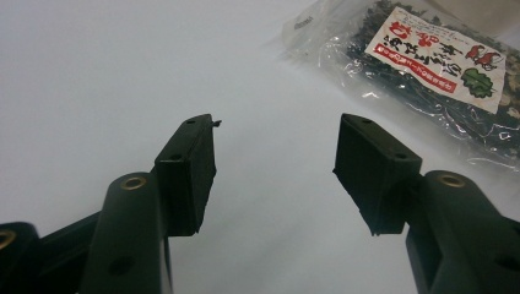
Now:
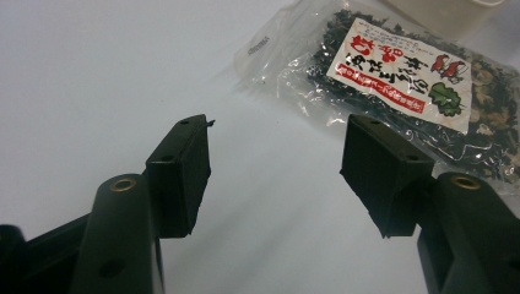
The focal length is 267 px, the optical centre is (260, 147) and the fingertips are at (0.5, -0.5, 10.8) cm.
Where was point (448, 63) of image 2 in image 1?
[483, 52]
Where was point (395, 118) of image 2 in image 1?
[426, 94]
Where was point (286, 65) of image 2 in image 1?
[328, 40]
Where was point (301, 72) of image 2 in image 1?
[341, 47]
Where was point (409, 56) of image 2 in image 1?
[444, 43]
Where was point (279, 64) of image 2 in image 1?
[321, 39]
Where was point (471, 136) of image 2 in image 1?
[500, 117]
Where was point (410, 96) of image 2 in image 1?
[443, 77]
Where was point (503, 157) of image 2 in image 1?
out of view
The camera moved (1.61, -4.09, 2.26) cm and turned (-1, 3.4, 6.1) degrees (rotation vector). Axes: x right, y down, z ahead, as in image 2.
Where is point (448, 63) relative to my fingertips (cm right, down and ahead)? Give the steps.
In image 1: (483, 52)
Lens distortion: small
Without the rotation = (483, 52) rotated by (1, -3.4, -6.1) degrees = (448, 30)
Parallax in y = 30 - 63 = -33 px
Pixels from centre = 30 - 147 = -117 px
Depth = (focal length * move down - pixels from centre * move ahead) / parallax = (267 * (-4.09) - (-117) * 2.26) / (-33) = (-1092.03 - (-264.42)) / (-33) = -827.61 / (-33) = 25.1 cm
Right of the camera: about 17.9 cm
Down from the camera: about -8.0 cm
From the fingertips = (right, down, depth) - fingertips = (17.9, -8.0, 25.1) - (0.5, -0.5, 10.8) = (17.4, -7.5, 14.3) cm
Between the fingers? no
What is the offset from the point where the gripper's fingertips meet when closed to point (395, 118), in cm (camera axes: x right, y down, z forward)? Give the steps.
In image 1: (426, 94)
Lens distortion: small
Without the rotation = (426, 94) rotated by (1, -3.4, -6.1) degrees = (399, 75)
Parallax in y = 75 - 118 = -43 px
Pixels from centre = 75 - 147 = -72 px
Depth = (focal length * move down - pixels from centre * move ahead) / parallax = (267 * (-4.09) - (-72) * 2.26) / (-43) = (-1092.03 - (-162.72)) / (-43) = -929.31 / (-43) = 21.6 cm
Right of the camera = (x - centre x) * depth / focal length = (395 - 260) * 21.6 / 267 = 10.9 cm
Down from the camera = (y - centre y) * depth / focal length = (118 - 147) * 21.6 / 267 = -2.3 cm
From the fingertips = (right, down, depth) - fingertips = (10.9, -2.3, 21.6) - (0.5, -0.5, 10.8) = (10.4, -1.8, 10.8) cm
Between the fingers? no
